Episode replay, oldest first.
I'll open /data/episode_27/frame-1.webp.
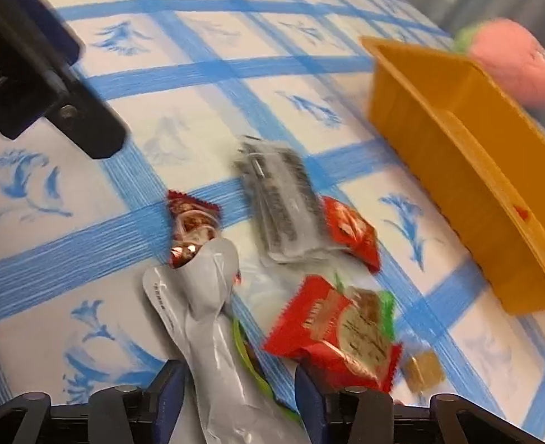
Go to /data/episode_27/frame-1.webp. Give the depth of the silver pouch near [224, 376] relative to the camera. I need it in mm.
141 millimeters
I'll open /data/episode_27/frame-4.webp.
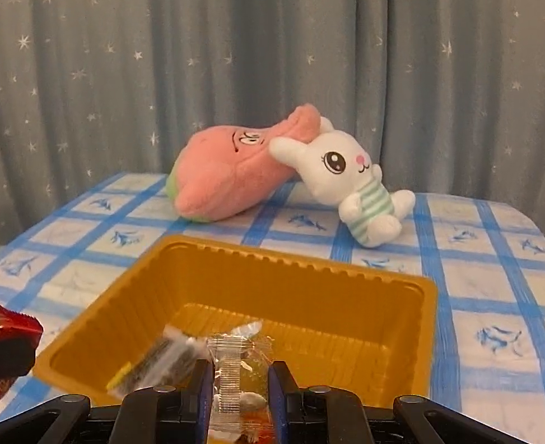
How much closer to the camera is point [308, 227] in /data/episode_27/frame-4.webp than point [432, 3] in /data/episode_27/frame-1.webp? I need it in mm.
196 millimeters
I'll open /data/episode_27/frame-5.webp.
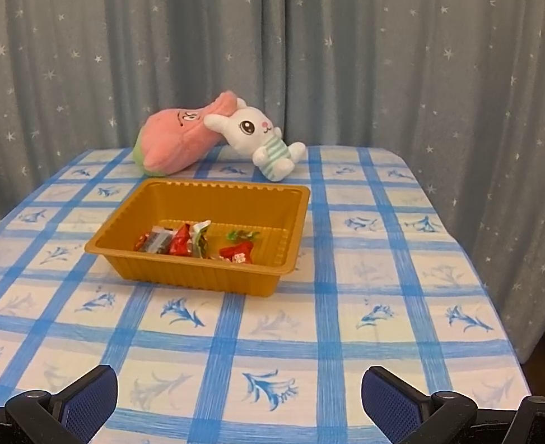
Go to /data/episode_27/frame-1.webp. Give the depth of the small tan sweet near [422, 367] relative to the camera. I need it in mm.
198 millimeters
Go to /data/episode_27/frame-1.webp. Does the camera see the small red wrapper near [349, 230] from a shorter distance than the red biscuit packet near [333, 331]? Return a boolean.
False
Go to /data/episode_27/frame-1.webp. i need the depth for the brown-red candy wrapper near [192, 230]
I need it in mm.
188 millimeters
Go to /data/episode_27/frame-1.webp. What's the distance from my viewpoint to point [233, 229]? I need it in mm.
217 millimeters
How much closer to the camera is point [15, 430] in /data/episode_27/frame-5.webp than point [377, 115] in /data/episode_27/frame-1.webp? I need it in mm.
273 millimeters
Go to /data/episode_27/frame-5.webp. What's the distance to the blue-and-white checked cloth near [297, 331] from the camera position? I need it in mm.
464 millimeters
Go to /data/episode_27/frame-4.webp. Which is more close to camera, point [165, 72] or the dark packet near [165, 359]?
The dark packet near [165, 359]
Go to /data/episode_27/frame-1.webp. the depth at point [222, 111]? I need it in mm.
276 millimeters
